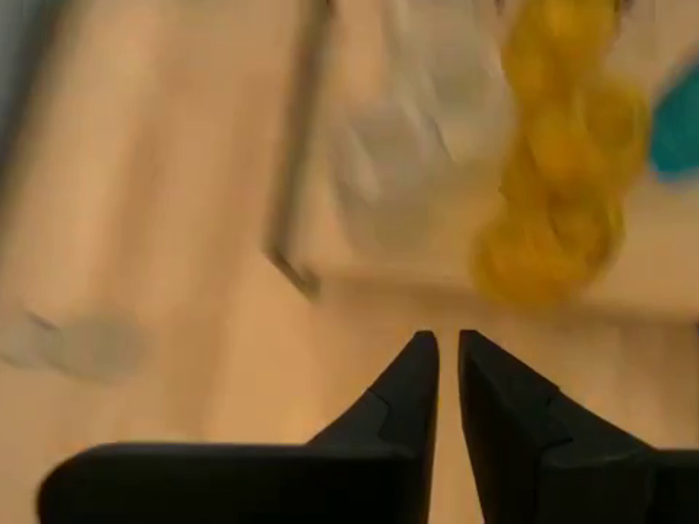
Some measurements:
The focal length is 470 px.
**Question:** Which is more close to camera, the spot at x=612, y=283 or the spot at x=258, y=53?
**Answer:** That's the spot at x=612, y=283.

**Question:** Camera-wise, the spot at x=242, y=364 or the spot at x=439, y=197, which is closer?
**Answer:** It's the spot at x=439, y=197.

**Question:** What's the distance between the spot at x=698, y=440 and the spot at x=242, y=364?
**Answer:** About 44.3cm apart.

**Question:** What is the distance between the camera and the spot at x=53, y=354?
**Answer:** Roughly 46.3cm.

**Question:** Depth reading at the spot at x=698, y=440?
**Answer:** It's roughly 41.6cm from the lens.

